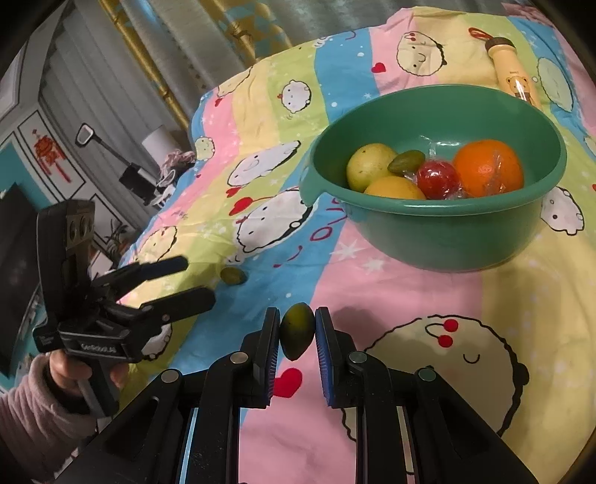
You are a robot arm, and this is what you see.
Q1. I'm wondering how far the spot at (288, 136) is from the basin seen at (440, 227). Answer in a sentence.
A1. The direct distance between the basin seen at (440, 227) and the spot at (288, 136) works out to 0.468 m.

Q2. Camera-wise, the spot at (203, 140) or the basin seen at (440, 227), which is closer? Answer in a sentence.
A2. Comparing the spot at (203, 140) and the basin seen at (440, 227), the smaller distance from the camera belongs to the basin seen at (440, 227).

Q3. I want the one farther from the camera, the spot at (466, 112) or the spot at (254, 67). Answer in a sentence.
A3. Between the spot at (254, 67) and the spot at (466, 112), the one that lies farther from the camera is the spot at (254, 67).

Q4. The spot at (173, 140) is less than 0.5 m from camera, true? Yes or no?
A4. no

